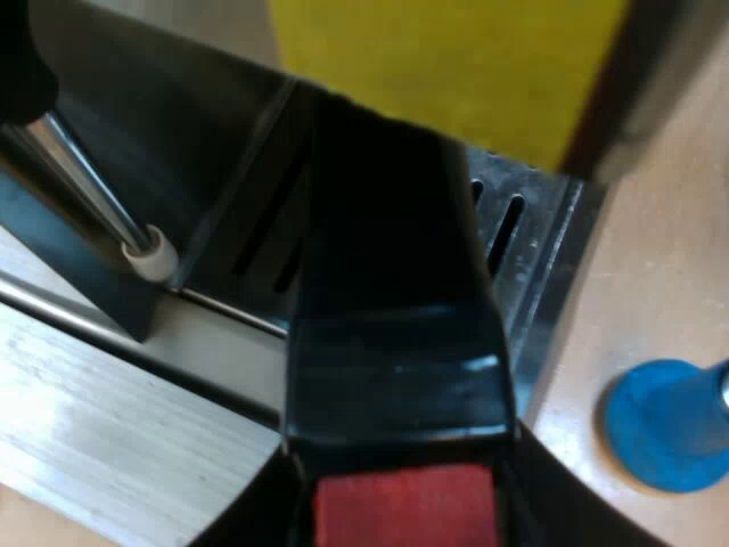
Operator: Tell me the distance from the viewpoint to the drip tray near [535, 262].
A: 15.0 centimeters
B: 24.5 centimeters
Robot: B: 24.5 centimeters
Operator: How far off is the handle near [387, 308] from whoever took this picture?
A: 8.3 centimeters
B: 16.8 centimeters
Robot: A: 8.3 centimeters
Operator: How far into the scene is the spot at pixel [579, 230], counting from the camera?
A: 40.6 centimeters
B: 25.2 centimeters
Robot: B: 25.2 centimeters
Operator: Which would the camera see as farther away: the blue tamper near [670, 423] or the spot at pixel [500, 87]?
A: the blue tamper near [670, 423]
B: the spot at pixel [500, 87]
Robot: A: the blue tamper near [670, 423]
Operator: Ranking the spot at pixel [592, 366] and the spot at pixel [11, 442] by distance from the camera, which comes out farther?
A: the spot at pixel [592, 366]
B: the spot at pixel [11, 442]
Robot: A: the spot at pixel [592, 366]
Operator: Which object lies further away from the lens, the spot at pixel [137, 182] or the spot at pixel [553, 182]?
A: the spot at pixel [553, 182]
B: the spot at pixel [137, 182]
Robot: A: the spot at pixel [553, 182]
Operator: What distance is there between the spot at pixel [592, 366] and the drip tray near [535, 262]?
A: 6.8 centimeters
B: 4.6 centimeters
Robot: A: 6.8 centimeters
